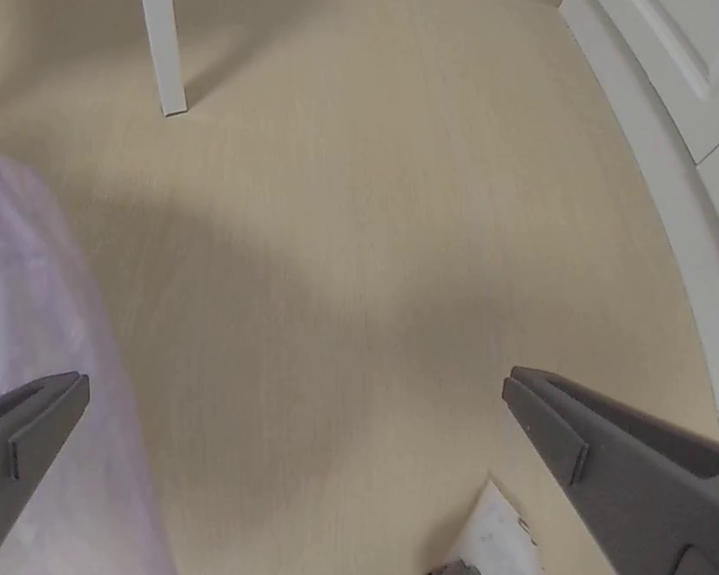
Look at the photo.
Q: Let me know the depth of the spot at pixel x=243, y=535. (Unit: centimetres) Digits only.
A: 32.2
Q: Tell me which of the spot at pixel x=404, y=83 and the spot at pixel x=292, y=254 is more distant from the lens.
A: spot at pixel x=404, y=83
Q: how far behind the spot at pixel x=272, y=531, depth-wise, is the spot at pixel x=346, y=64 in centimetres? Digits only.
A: 17.8
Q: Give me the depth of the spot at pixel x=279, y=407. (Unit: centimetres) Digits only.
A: 36.0
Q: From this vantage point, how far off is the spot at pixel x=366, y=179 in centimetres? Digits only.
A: 45.0
